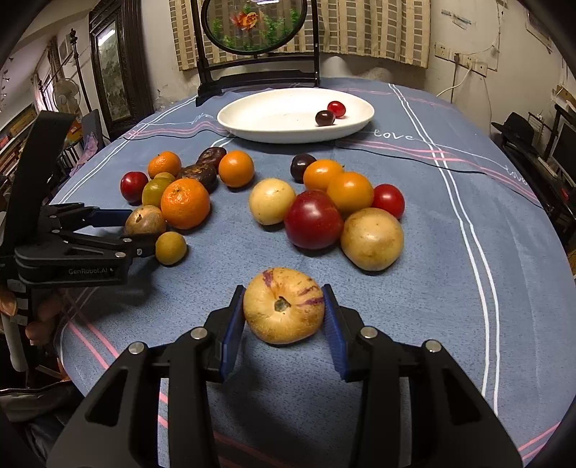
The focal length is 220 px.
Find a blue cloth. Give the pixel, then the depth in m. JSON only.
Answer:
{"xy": [450, 288], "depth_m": 0.127}

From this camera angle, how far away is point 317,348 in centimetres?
11.4

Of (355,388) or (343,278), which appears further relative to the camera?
(343,278)

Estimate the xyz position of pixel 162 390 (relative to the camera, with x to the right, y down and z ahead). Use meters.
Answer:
(-0.069, 0.088, 0.088)

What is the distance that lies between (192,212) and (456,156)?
348 millimetres

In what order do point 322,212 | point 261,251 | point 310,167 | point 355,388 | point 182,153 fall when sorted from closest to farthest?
point 355,388
point 322,212
point 261,251
point 310,167
point 182,153

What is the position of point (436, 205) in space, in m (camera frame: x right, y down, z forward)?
(0.153, -0.030, 0.184)

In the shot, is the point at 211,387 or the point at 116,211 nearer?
the point at 211,387

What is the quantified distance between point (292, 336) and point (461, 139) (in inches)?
16.79

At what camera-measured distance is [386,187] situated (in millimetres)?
169

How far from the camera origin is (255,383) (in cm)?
10.2

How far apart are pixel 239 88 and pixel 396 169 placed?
1.964ft

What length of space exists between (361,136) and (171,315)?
12.55 inches

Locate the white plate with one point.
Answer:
[274, 126]

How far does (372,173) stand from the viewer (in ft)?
0.734

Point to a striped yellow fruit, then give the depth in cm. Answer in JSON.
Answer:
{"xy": [284, 306], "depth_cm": 9.8}

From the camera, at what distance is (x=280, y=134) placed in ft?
0.798

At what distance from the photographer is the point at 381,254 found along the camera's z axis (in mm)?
131

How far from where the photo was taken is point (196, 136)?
1.099 feet

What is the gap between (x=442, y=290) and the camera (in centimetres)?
12.7
